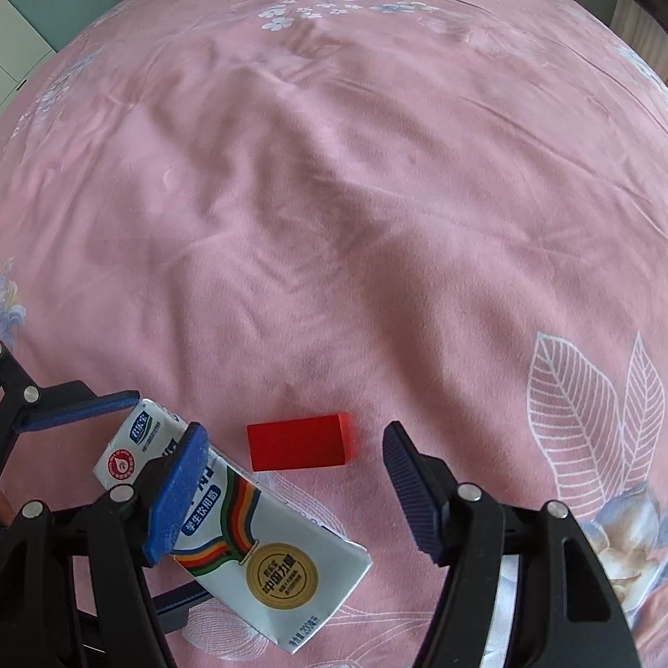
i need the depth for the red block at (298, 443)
Roughly 121 millimeters.

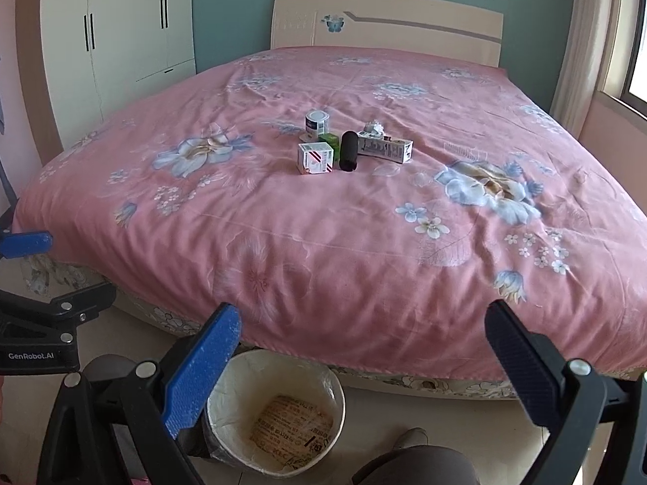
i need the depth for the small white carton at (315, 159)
Roughly 524 millimeters.

